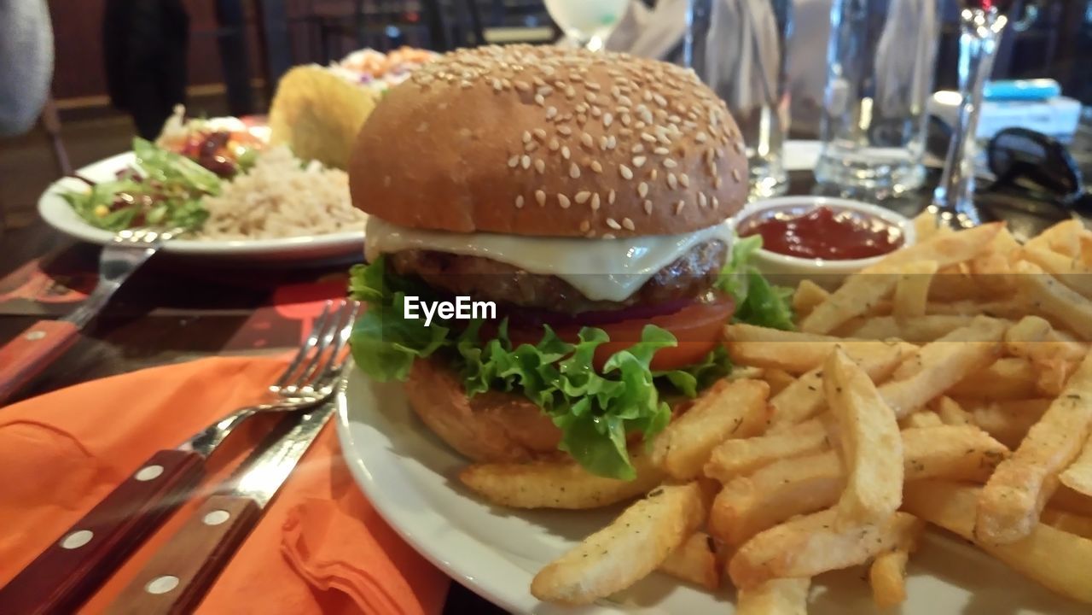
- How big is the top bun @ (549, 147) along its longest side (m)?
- 0.112 metres
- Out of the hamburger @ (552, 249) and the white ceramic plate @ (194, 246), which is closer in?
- the hamburger
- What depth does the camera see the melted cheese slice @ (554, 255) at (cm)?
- 28.8 centimetres
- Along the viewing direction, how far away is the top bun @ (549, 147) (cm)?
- 28.3 centimetres
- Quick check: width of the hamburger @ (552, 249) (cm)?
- 11.6 centimetres
